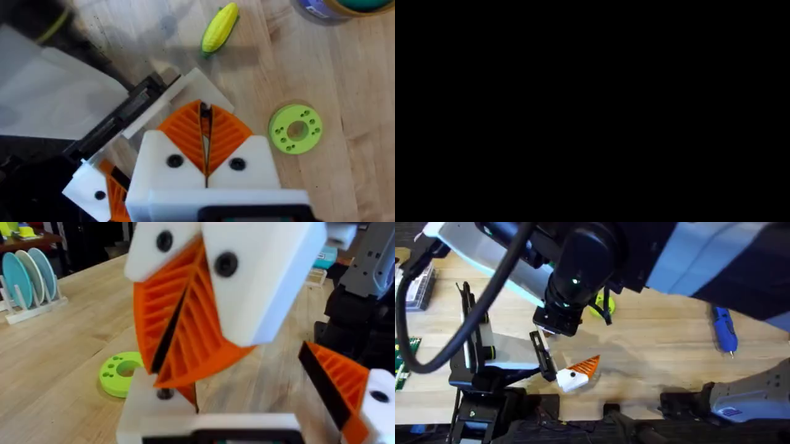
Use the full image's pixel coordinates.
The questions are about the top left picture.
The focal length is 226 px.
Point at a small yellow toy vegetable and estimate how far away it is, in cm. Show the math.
Pixel: (220, 27)
Endpoints: (208, 23), (229, 36)
Apparent size = √((229 - 208)² + (36 - 23)²) = 25 px
Physical size ≈ 3.6 cm
Depth = focal length · physical size / apparent size = 226 · 3.6 / 25 = 32.5 cm
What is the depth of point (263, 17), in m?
0.365
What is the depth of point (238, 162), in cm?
14.1
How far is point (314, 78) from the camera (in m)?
0.391
